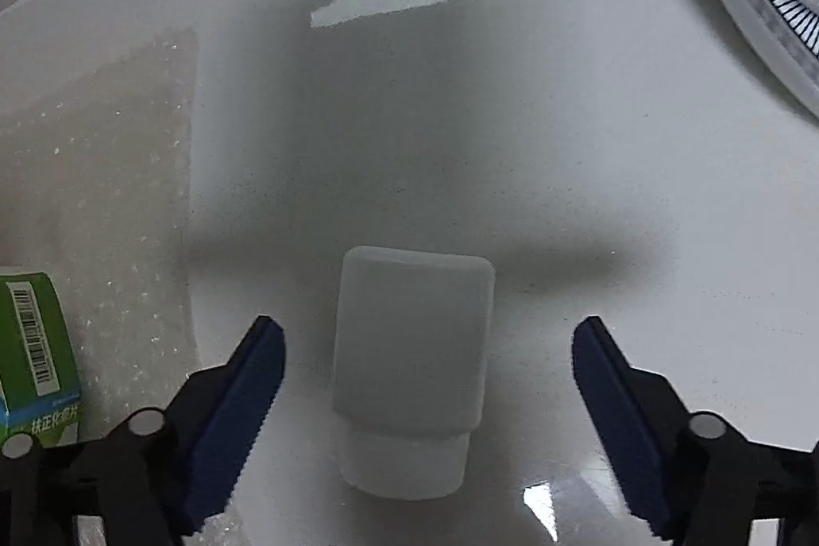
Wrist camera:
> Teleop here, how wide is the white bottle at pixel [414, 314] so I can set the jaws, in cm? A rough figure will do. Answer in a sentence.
In reality, the white bottle at pixel [414, 314] is 4 cm wide.
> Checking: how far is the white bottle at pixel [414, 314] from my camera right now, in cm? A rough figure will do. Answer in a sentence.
In this image, the depth of the white bottle at pixel [414, 314] is roughly 12 cm.
